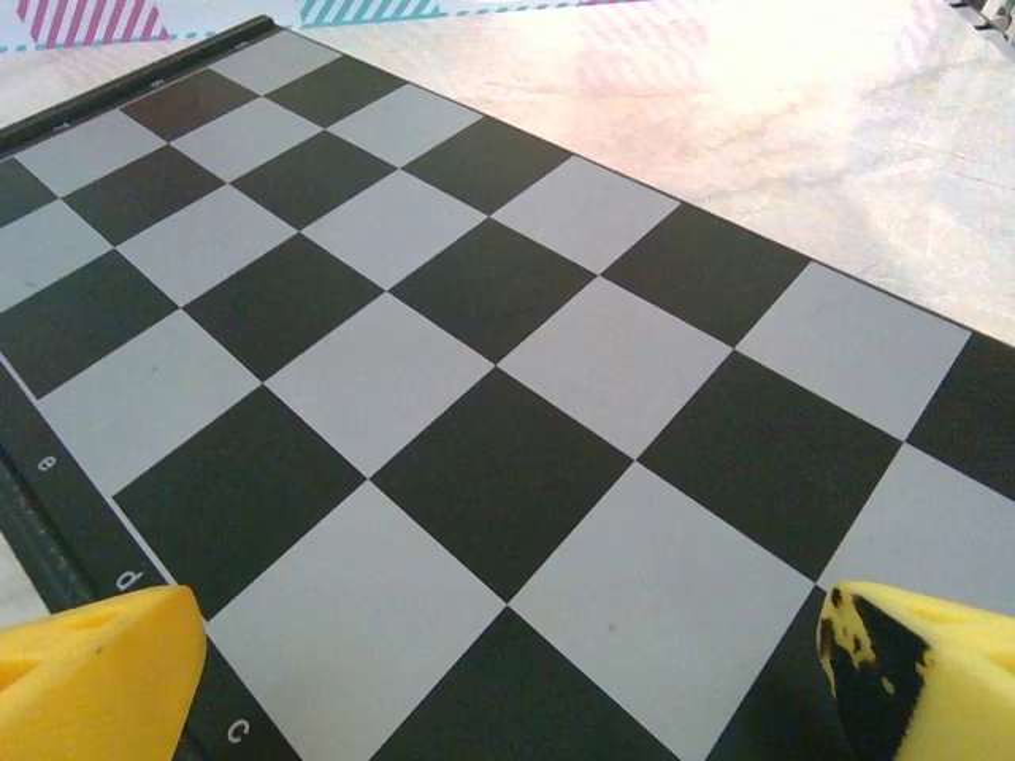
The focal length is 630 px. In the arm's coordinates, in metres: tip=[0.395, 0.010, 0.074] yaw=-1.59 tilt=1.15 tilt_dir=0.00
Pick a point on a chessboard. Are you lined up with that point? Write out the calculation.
Chessboard: pixel (476, 367)
Where the gripper would land if lowered vertically: (515, 658)
Gap right in the picture ≈ -0.008 m
Gap up in the picture ≈ 0.066 m
Picture right, in the arm's axes = (cos(yaw), sin(yaw)) = (cos(-1.59), sin(-1.59)) = (-0.019, -1.000)
Picture up, in the arm's axes = (-sin(yaw), cos(yaw)) = (1.000, -0.019)
Move = gap right · picture right + gap up · picture up = -0.008 · (-0.019, -1.000) + 0.066 · (1.000, -0.019) = (0.066, 0.007) m
New position = tip + move = (0.395, 0.010) + (0.066, 0.007) = (0.461, 0.017) m
Distance to move = √(0.066² + 0.007²) = 0.066 m
Lined up (within 0.02 m)? 0.066 ≥ 0.02, so no
